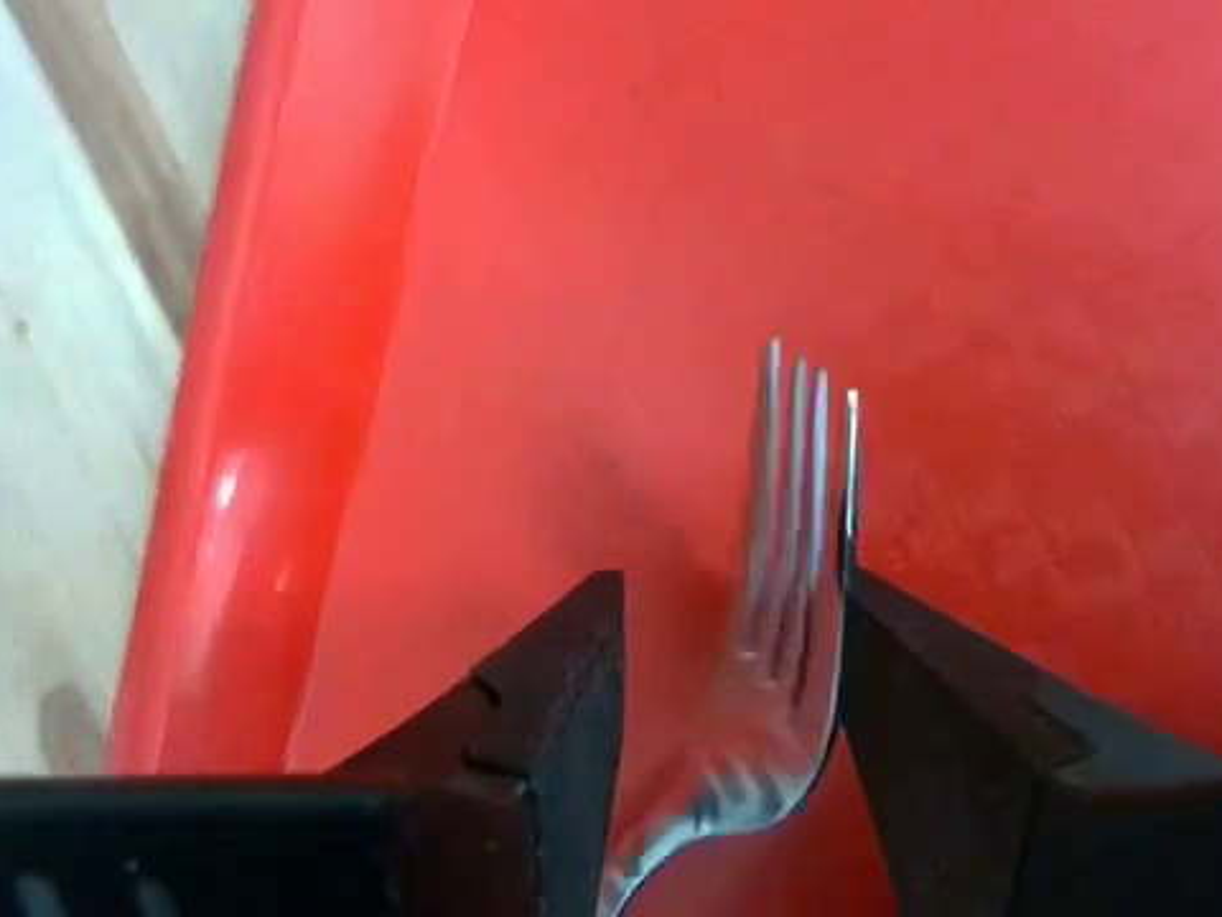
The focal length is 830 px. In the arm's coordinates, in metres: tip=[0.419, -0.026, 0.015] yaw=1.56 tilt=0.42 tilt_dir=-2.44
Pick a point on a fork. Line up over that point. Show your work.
Fork: at (777, 599)
Going straight down, the gripper lands at: (754, 583)
Gap right in the image ≈ 0.004 m
Gap up in the image ≈ -0.002 m
Image right, in the arm's axes = (cos(yaw), sin(yaw)) = (cos(1.56), sin(1.56)) = (0.011, 1.000)
Image up, in the arm's axes = (-sin(yaw), cos(yaw)) = (-1.000, 0.011)
Move = gap right · image right + gap up · image up = 0.004 · (0.011, 1.000) + (-0.002) · (-1.000, 0.011) = (0.002, 0.004) m
Goal = tip + move = (0.419, -0.026) + (0.002, 0.004) = (0.421, -0.022) m
Length of the move = √(0.002² + 0.004²) = 0.004 m
Lined up to begin with (within 0.02 m)? 0.004 < 0.02, so yes
